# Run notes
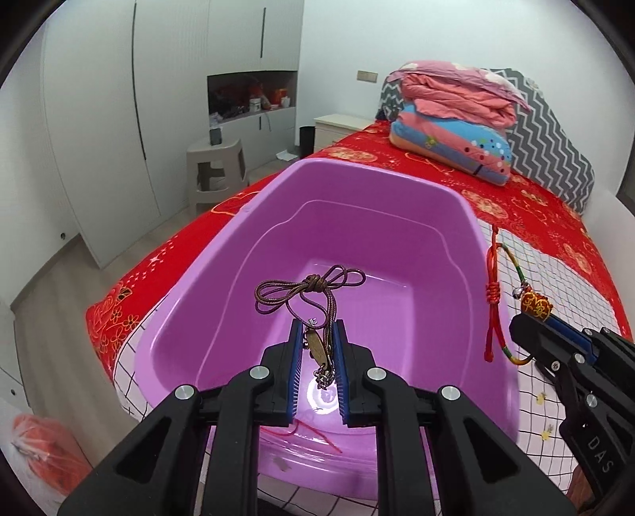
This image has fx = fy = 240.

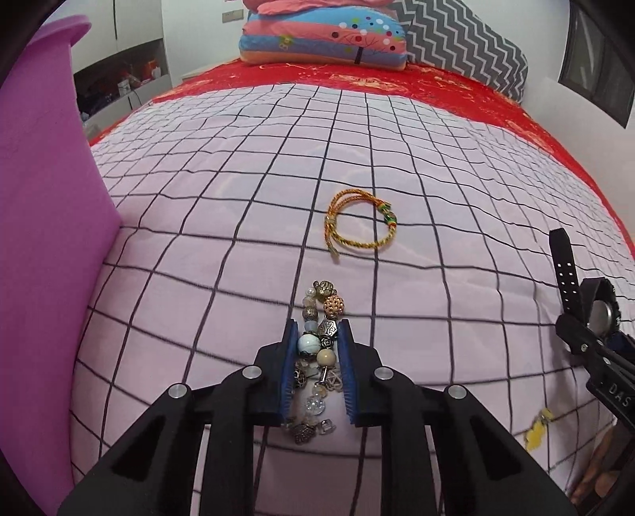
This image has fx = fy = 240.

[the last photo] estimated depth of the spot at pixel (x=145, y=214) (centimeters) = 16.7
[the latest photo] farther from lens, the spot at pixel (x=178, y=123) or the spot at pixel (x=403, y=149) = spot at pixel (x=178, y=123)
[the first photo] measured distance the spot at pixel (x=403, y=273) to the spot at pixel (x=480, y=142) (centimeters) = 90.1
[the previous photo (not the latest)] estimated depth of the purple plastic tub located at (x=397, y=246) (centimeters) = 38.2
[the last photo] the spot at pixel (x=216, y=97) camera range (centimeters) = 38.5
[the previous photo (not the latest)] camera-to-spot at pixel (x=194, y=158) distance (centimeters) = 107.8
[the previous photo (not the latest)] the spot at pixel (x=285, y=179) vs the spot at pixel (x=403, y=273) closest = spot at pixel (x=285, y=179)
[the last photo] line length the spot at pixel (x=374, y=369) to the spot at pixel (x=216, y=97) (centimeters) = 54.4
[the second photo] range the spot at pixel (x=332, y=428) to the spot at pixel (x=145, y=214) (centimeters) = 20.8
